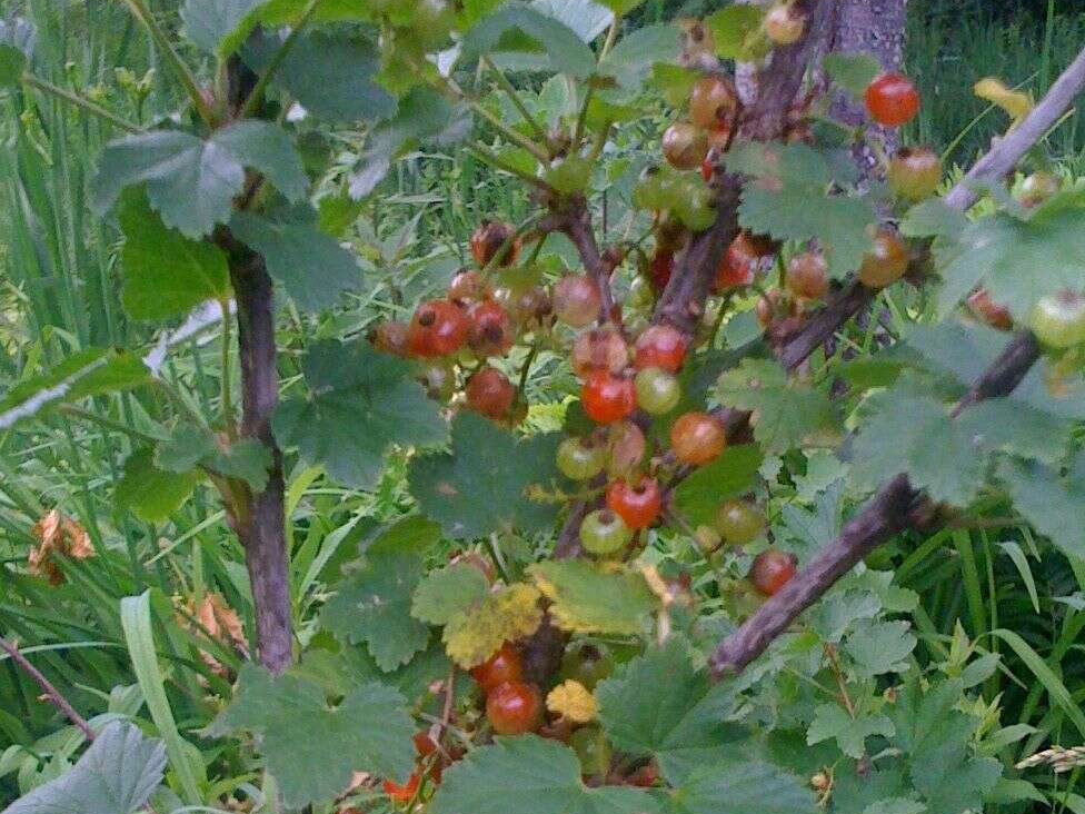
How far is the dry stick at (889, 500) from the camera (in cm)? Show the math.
Edge pixels: (1038, 344), (716, 677)
Physical size ≈ 6.7 cm
Size in pixels = √((1038 − 716)² + (677 − 344)²) = 463 px
Focal length ≈ 1790 px
Distance = focal length × physical size / size in pixels = 1790 × 6.7 / 463 = 25.9 cm
